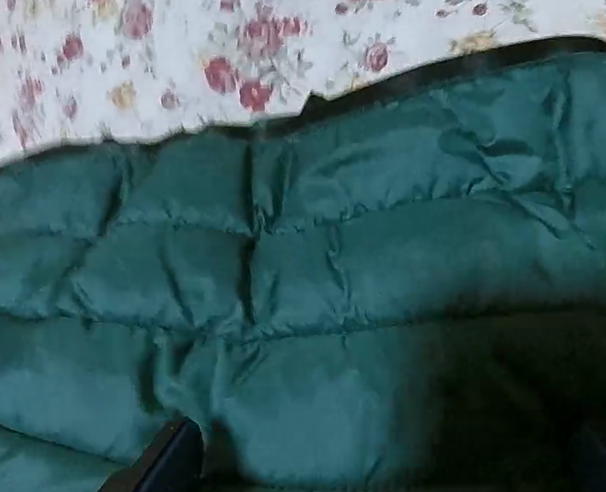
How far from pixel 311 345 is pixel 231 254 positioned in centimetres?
4.6

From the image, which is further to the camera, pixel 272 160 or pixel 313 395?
pixel 272 160

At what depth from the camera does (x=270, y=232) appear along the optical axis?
0.157 m

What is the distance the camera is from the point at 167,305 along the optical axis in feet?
0.456

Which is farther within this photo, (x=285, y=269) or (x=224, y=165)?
(x=224, y=165)

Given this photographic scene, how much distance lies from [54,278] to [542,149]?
183mm

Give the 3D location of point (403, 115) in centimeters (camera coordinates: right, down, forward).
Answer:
(3.3, -4.5, 14.7)

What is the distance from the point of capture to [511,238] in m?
0.117

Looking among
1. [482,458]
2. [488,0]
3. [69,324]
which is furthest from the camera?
[488,0]

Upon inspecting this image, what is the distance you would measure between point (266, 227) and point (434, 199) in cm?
5.9

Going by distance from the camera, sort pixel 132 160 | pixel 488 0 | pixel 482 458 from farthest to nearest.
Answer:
pixel 488 0 > pixel 132 160 > pixel 482 458

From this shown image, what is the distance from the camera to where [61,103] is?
34.3 cm

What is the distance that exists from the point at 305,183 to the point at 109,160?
0.102m

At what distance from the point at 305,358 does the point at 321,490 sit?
0.036 meters

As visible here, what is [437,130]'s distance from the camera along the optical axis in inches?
5.47

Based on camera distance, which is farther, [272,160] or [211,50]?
[211,50]

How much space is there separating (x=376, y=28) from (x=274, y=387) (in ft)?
0.742

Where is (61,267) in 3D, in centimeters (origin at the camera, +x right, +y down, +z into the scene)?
(-9.8, 0.6, 16.3)

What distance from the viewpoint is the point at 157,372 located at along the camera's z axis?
0.125 meters

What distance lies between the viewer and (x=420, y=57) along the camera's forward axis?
0.803 ft

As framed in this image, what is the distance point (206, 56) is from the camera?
0.941 feet

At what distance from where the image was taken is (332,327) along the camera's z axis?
0.411ft

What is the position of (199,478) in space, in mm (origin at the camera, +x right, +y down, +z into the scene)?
(-30, 62, 109)
